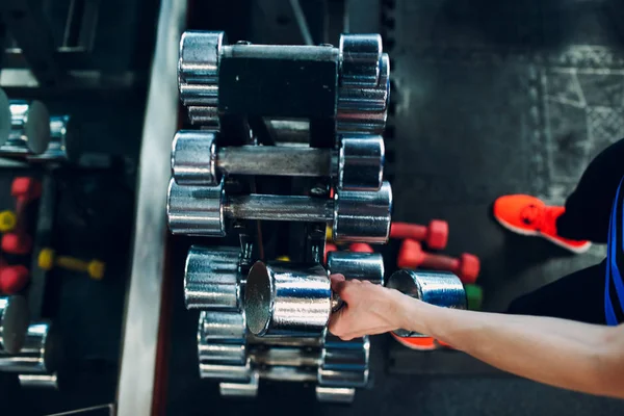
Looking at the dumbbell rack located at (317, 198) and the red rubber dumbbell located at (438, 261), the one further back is the red rubber dumbbell.
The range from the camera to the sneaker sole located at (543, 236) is 1.5 m.
